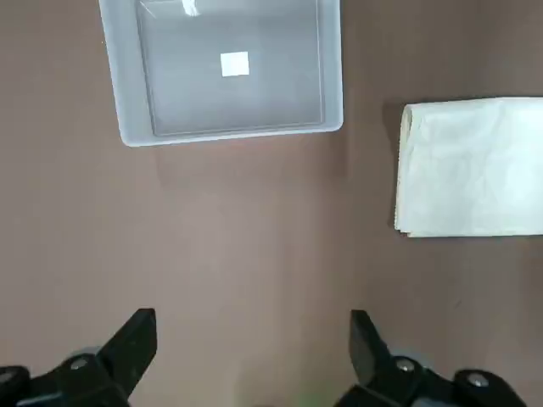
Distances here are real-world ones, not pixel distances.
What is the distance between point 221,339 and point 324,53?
0.56 metres

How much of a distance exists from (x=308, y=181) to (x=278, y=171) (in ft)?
0.18

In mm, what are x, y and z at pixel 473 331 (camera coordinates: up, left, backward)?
(-242, -393, -638)

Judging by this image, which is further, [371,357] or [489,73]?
[489,73]

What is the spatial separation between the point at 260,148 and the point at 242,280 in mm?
247

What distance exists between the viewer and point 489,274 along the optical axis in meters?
0.62

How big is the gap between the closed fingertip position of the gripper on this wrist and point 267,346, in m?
0.54

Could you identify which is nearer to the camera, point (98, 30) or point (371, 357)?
point (371, 357)

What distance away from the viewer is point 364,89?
55.8cm

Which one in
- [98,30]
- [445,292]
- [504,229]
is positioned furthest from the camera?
[445,292]

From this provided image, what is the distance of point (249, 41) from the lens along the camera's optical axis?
547mm

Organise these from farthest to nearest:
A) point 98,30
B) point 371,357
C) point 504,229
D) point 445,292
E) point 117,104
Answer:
point 445,292 > point 504,229 > point 98,30 > point 117,104 > point 371,357

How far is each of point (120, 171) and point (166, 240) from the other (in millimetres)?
149

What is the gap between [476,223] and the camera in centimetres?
58.1

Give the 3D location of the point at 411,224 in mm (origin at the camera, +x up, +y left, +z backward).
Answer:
(-29, -248, -589)

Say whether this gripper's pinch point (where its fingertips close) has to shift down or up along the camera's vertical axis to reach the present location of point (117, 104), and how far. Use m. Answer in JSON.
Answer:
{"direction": "up", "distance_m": 0.201}

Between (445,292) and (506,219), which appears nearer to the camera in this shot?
(506,219)

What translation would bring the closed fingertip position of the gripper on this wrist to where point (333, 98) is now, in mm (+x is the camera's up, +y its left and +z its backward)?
(218, -101, -346)

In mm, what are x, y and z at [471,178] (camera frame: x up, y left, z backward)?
(52, -344, -567)

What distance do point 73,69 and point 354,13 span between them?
48.0 centimetres

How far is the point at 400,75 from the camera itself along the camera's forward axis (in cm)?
55.3

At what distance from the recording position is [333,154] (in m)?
0.58

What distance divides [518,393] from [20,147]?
3.490ft

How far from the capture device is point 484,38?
54.0cm

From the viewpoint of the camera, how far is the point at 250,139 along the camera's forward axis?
575mm

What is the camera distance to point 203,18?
0.54 m

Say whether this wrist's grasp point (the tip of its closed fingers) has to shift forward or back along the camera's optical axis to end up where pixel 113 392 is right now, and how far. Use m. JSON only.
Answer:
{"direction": "back", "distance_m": 0.078}
